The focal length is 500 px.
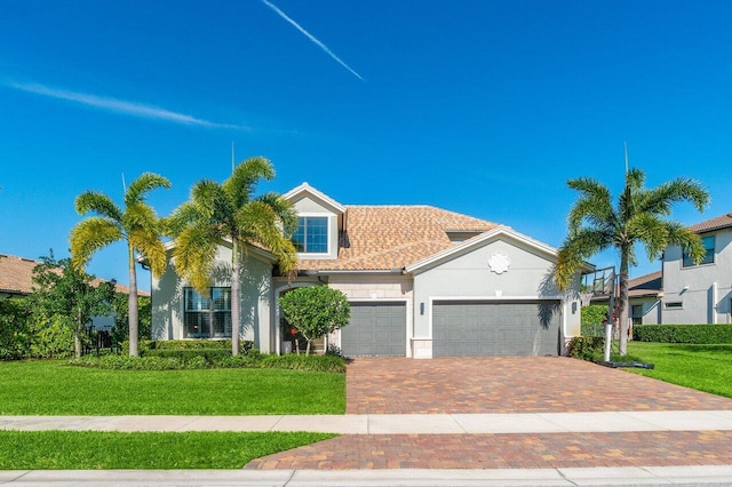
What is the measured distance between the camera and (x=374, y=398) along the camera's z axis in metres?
11.0

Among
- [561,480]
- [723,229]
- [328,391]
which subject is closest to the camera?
[561,480]

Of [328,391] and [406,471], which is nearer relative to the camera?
[406,471]

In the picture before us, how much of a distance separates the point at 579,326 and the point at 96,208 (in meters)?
17.9

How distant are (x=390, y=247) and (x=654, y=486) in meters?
17.0

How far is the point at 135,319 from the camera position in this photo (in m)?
16.8

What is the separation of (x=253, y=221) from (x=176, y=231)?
2.71m

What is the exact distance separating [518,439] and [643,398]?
5152mm

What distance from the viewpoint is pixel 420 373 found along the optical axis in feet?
49.1

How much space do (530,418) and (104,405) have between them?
8.15m

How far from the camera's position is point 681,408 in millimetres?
9945

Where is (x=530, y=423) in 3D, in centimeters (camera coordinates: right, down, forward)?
(283, 311, 863)

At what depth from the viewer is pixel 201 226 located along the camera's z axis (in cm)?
1655

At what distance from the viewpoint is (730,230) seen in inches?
1032

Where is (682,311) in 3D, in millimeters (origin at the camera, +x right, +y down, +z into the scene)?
(18357, 3950, 29016)

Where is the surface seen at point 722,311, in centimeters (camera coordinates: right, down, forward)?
(1903, 364, 2670)

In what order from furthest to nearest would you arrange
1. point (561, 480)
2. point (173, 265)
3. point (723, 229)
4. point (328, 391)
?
point (723, 229)
point (173, 265)
point (328, 391)
point (561, 480)

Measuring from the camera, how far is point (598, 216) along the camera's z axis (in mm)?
17375

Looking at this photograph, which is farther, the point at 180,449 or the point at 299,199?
the point at 299,199

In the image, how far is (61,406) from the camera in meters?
9.78

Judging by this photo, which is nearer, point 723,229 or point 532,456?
point 532,456

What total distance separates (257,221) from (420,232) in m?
10.1

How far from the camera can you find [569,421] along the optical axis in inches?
348
